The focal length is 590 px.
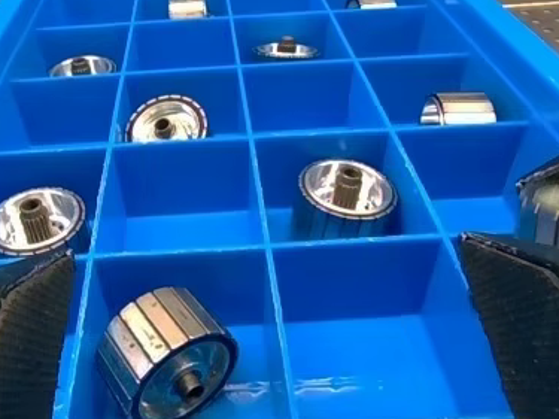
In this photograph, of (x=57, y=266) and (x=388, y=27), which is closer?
(x=57, y=266)

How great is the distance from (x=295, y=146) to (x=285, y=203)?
0.084 ft

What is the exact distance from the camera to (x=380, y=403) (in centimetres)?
17.6

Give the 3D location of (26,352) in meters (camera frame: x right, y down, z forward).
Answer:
(-0.034, 0.020, 0.078)

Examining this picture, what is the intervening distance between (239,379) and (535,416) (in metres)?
0.106

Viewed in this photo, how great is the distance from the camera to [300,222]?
0.689 feet

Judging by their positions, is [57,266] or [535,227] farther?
[535,227]

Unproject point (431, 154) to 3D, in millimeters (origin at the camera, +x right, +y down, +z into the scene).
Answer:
(56, -21, 228)

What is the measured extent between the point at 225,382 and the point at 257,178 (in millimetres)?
66

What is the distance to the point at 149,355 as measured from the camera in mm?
146

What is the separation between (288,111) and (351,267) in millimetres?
111

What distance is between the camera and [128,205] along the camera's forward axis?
0.739ft

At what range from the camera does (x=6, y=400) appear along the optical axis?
2.79 inches

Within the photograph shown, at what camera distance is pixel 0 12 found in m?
0.257

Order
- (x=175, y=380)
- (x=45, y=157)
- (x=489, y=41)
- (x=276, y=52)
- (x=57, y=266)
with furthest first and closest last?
(x=276, y=52)
(x=489, y=41)
(x=45, y=157)
(x=175, y=380)
(x=57, y=266)

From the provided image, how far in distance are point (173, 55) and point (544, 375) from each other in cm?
25.2

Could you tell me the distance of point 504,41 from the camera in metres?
0.237

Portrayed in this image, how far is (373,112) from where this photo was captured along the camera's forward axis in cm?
23.3

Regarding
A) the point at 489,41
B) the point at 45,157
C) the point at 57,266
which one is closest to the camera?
the point at 57,266

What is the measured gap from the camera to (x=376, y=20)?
0.303 meters

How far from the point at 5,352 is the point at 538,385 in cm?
7.1

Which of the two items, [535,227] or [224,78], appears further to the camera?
[224,78]

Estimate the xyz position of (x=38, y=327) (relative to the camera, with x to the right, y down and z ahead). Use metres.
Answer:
(-0.035, 0.017, 0.083)
